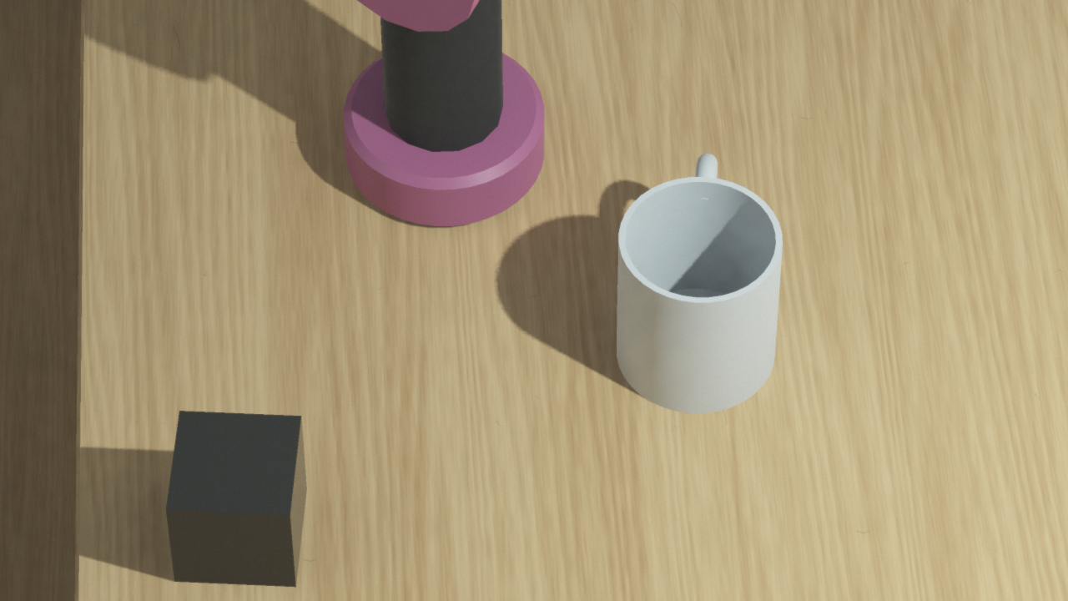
Relative to the camera, the cube near (237, 498) sits at a depth of 184 centimeters.
Relative to the camera, point (567, 195) sits at a depth of 203 centimeters.
Relative to the camera, the mug near (697, 259) sits at a depth of 197 centimeters.
Relative to the camera, point (209, 427) sits at a depth of 187 centimeters.
